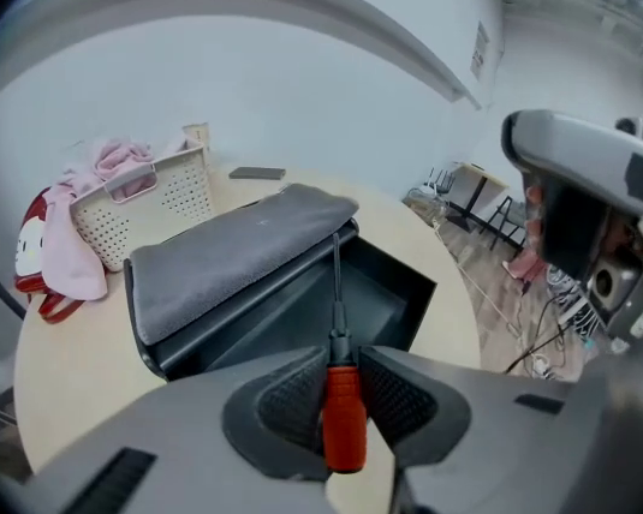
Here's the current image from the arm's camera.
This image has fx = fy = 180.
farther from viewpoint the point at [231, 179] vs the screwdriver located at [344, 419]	The point at [231, 179]
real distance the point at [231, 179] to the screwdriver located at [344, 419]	57.8 cm
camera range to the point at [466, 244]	146.7 cm
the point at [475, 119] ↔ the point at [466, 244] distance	158.5 cm
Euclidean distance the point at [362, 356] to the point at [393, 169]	153.0 cm
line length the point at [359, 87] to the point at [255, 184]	82.6 cm
